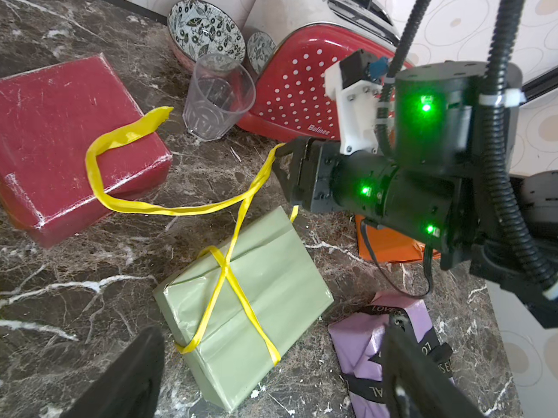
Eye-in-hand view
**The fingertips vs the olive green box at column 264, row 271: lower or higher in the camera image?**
lower

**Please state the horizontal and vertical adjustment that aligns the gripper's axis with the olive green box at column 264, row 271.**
0.007m left / 0.148m down

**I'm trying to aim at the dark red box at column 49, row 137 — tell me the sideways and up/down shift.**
0.198m left / 0.004m up

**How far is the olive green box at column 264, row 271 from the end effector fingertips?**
0.240m

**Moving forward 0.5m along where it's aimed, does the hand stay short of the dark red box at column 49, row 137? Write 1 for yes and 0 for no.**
0

